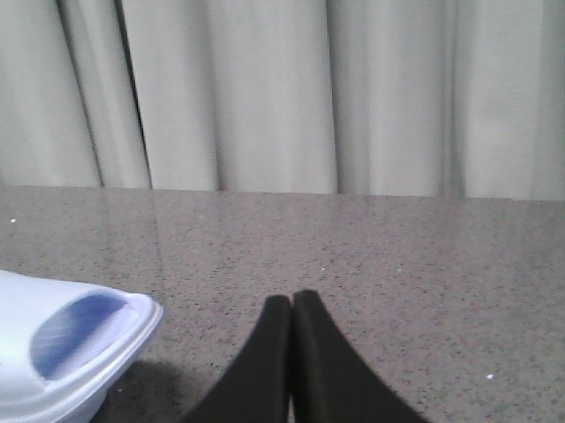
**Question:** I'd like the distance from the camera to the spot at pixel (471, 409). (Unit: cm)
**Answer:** about 31cm

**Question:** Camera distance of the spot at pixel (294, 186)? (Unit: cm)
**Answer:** about 67cm

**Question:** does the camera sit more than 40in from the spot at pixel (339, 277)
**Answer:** no

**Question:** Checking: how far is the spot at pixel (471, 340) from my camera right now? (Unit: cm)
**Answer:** about 37cm

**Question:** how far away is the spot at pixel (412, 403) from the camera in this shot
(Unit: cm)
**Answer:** about 32cm

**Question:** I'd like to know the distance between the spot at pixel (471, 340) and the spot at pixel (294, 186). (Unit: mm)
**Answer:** about 351mm

